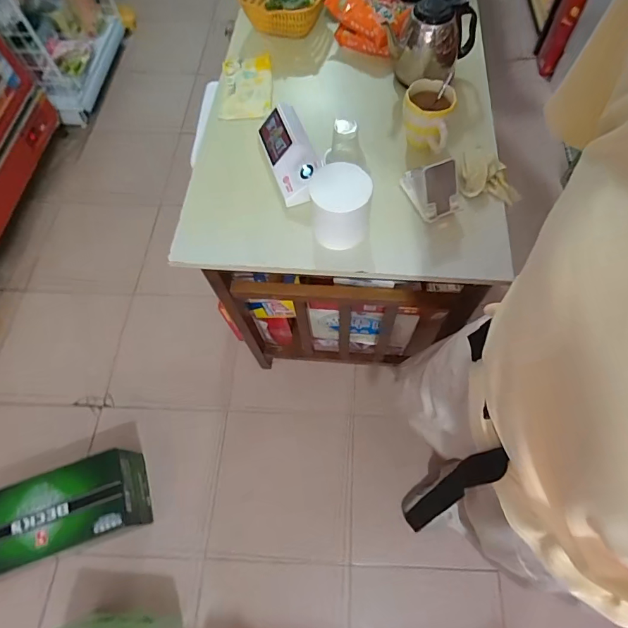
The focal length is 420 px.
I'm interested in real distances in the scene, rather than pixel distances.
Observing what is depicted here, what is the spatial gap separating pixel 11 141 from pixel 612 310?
2135 millimetres

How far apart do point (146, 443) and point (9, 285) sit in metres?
0.886

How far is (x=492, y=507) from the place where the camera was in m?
0.529

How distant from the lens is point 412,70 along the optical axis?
0.847 meters

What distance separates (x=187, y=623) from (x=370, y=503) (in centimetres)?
55.5

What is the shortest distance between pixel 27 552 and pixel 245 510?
1.734 feet

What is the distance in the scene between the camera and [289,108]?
34.46 inches

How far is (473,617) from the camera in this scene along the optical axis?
1113mm

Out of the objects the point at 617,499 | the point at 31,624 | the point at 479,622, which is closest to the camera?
the point at 617,499

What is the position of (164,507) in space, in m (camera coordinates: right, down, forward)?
(-0.424, 0.555, 1.257)

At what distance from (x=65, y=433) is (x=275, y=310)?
85.1 centimetres

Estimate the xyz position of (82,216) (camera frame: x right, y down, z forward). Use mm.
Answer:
(-1030, -446, 1935)

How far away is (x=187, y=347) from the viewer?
1598mm

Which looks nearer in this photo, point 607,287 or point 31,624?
point 607,287

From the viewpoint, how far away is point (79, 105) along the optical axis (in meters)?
1.886

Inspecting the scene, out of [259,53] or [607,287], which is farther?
[259,53]

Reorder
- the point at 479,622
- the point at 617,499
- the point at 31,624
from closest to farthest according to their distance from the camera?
the point at 617,499 < the point at 479,622 < the point at 31,624

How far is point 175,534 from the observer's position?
122.7 cm

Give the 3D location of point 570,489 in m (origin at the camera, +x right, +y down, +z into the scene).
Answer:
(0.166, 0.112, 0.260)

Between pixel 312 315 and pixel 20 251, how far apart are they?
1.371 m

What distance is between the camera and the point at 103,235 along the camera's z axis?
1.927 meters

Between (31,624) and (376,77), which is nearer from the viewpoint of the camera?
(376,77)

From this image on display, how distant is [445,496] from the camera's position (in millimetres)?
557
